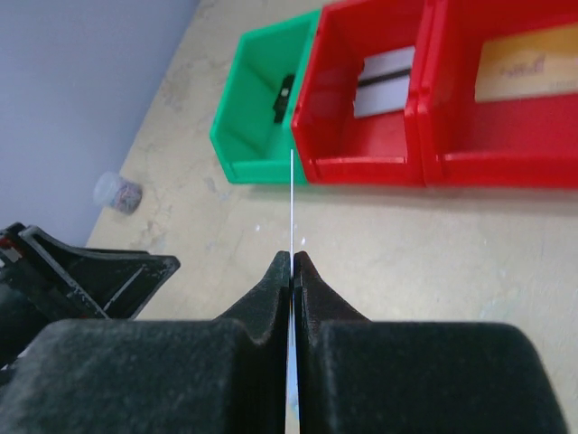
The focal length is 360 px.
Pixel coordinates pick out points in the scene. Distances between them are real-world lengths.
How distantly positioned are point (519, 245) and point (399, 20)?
0.242m

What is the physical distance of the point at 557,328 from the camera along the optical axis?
0.243m

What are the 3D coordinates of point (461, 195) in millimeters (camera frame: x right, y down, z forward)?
(146, -23, 307)

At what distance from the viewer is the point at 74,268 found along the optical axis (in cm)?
25.5

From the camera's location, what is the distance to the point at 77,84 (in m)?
0.630

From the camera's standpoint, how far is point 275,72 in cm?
46.1

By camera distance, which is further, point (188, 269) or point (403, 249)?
point (188, 269)

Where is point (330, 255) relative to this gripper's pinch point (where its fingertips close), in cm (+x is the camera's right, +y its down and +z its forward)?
(3.7, 1.9, 21.5)

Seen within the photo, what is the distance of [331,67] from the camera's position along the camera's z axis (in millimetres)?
366

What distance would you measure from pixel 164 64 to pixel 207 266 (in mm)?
498

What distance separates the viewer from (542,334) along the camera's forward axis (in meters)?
0.247

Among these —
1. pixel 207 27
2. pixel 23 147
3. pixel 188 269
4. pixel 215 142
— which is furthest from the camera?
pixel 207 27

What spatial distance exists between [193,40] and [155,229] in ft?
1.261

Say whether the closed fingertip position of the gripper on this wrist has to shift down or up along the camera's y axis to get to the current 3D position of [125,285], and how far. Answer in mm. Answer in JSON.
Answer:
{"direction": "down", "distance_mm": 37}

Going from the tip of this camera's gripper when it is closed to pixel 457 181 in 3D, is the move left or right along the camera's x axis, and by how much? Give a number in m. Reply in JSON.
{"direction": "right", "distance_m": 0.133}

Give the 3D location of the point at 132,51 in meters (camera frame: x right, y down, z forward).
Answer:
(-0.318, -0.331, 0.685)

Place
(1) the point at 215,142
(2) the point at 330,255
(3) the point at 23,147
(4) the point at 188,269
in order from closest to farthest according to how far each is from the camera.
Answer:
(2) the point at 330,255 → (1) the point at 215,142 → (4) the point at 188,269 → (3) the point at 23,147

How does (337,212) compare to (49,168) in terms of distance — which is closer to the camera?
(337,212)

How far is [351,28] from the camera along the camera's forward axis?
373mm

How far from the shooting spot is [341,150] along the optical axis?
15.26 inches

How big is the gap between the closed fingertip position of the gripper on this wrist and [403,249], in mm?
200

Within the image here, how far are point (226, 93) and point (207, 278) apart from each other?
0.753ft

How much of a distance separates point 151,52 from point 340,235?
0.601m

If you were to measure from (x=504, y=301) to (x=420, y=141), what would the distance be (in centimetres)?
13.7

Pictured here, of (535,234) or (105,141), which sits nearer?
(535,234)

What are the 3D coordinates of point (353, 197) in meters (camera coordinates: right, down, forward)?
(0.061, -0.025, 0.370)

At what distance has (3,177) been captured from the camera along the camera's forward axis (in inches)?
22.95
